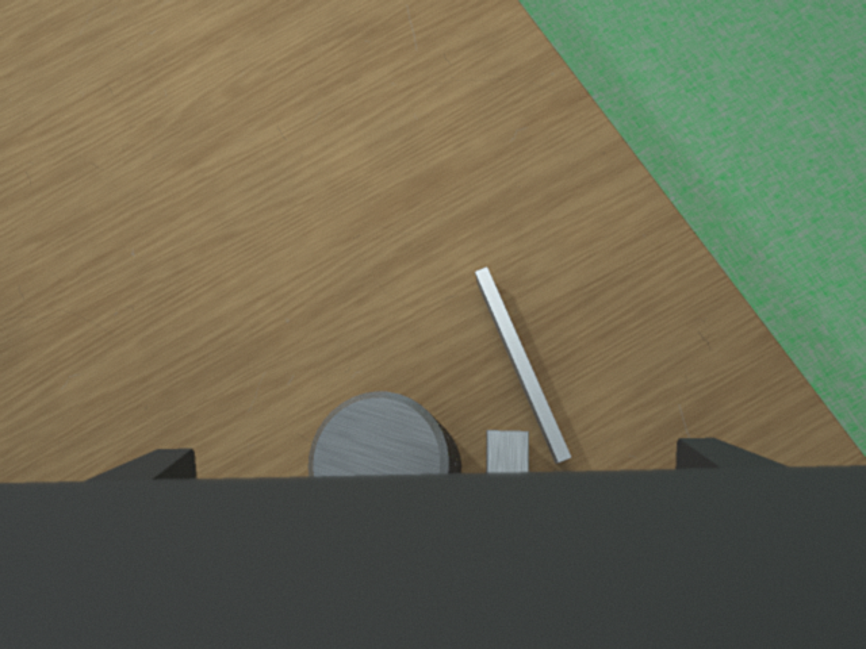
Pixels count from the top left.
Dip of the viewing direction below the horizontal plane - 74°
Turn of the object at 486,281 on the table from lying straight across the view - 69°
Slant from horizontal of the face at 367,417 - 0°
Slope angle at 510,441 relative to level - 0°
